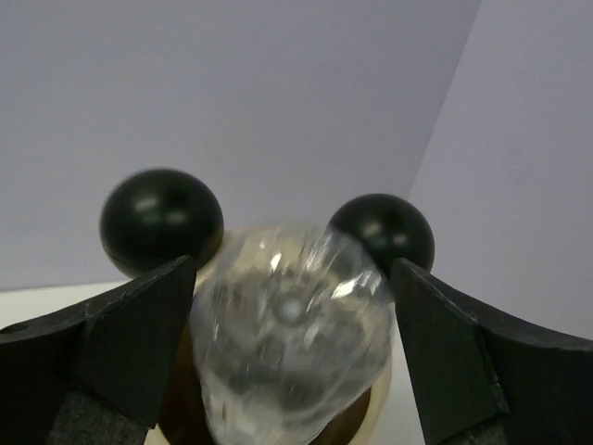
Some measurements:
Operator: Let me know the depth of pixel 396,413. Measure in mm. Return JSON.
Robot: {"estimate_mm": 507}
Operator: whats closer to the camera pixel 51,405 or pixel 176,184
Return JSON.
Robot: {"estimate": "pixel 51,405"}
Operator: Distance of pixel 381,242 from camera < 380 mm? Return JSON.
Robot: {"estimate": true}
